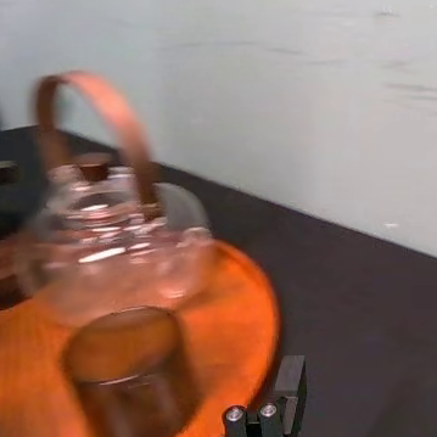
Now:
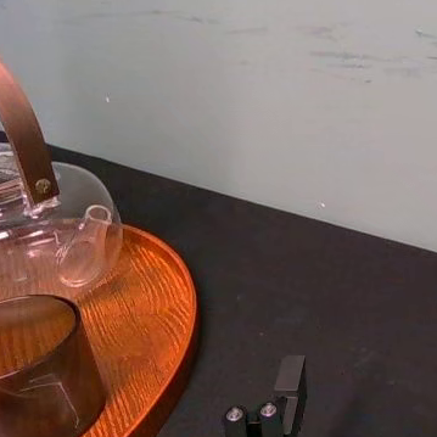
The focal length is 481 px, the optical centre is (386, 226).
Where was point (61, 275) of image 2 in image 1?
[161, 287]
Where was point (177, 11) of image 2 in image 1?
[265, 43]
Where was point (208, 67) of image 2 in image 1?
[291, 94]
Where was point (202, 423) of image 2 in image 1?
hidden
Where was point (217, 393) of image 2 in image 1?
hidden
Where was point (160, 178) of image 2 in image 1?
[241, 193]
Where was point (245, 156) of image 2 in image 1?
[320, 176]
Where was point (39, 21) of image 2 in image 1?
[145, 49]
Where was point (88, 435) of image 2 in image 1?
[186, 432]
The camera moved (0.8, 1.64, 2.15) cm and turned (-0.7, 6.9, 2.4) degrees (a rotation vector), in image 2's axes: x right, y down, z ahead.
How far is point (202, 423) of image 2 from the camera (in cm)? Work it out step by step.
In image 1: hidden, so can't triangulate
Estimated depth ≈ 26.9 cm
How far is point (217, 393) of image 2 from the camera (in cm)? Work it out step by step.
In image 1: hidden, so can't triangulate
Estimated depth ≈ 28.8 cm
